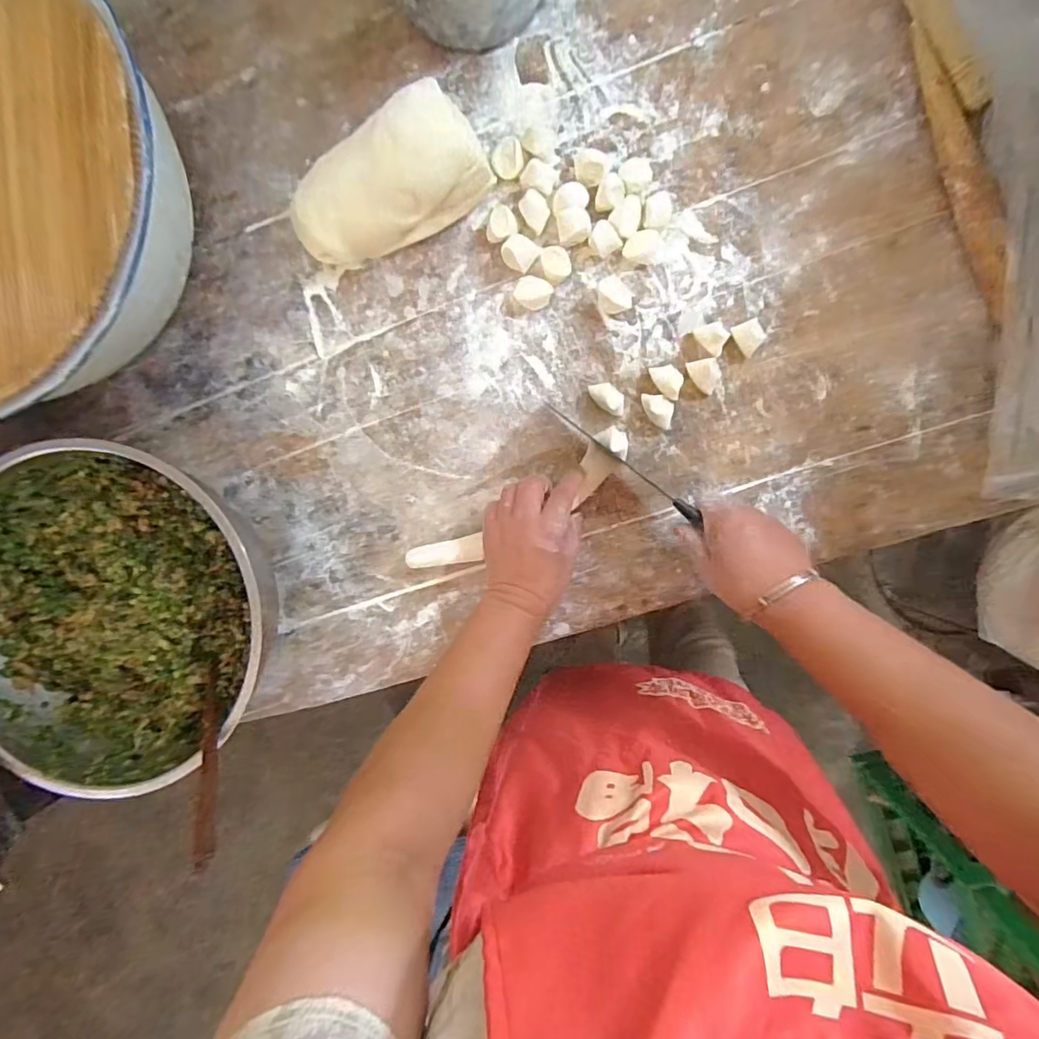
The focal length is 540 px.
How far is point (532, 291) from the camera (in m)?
0.492
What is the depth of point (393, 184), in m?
0.426
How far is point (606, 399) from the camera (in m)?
0.491
